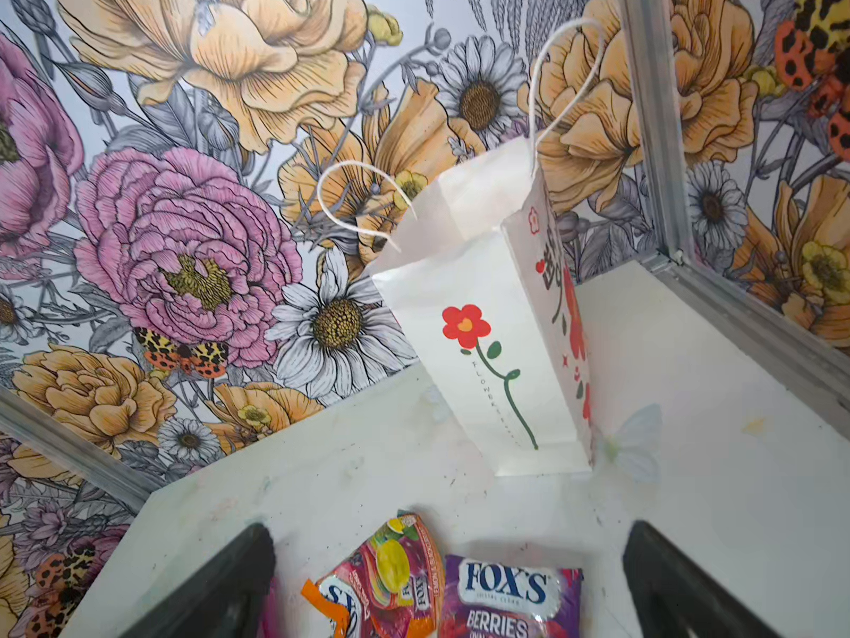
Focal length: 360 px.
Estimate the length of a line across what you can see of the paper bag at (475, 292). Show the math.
True span ≈ 33.6 cm
Opposite edges: (442, 174), (526, 474)
Span in pixels = √((526 − 442)² + (474 − 174)²) = 312 px
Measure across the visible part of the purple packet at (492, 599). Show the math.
True span ≈ 11.6 cm
Opposite edges: (443, 596), (579, 605)
Span in pixels = √((579 − 443)² + (605 − 596)²) = 136 px
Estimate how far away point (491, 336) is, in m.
0.286
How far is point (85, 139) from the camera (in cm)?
48.2
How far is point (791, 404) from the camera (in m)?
0.325
